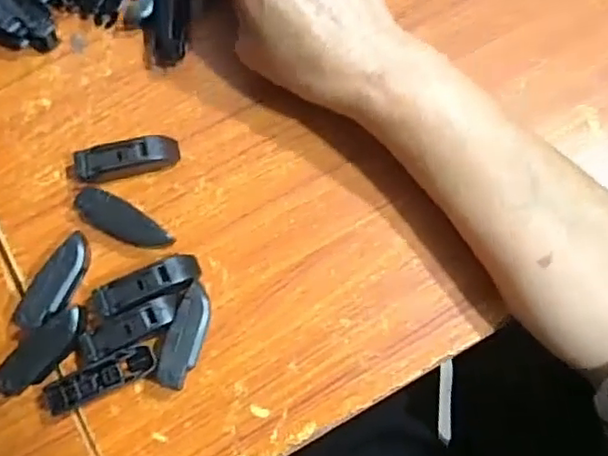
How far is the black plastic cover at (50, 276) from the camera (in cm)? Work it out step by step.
Endpoints: (82, 233), (22, 330)
Physical span ≈ 6.0 cm
Span in the image = sqrt((82 - 22)^2 + (330 - 233)^2) = 114 px
Focal length ≈ 620 px
Distance from the camera = focal length * physical span / span in the image = 620 * 6.0 / 114 = 32.6 cm
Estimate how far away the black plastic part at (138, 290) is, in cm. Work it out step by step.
Endpoints: (90, 306), (198, 262)
Physical span ≈ 6.2 cm
Span in the image = sqrt((198 - 90)^2 + (306 - 262)^2) = 117 px
Distance from the camera = focal length * physical span / span in the image = 620 * 6.2 / 117 = 32.9 cm
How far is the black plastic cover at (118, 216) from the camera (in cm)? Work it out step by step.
Endpoints: (75, 195), (168, 245)
Physical span ≈ 5.7 cm
Span in the image = sqrt((168 - 75)^2 + (245 - 195)^2) = 106 px
Distance from the camera = focal length * physical span / span in the image = 620 * 5.7 / 106 = 33.3 cm
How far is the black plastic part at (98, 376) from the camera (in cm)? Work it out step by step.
Endpoints: (42, 403), (153, 354)
Physical span ≈ 6.2 cm
Span in the image = sqrt((153 - 42)^2 + (403 - 354)^2) = 121 px
Distance from the camera = focal length * physical span / span in the image = 620 * 6.2 / 121 = 31.8 cm
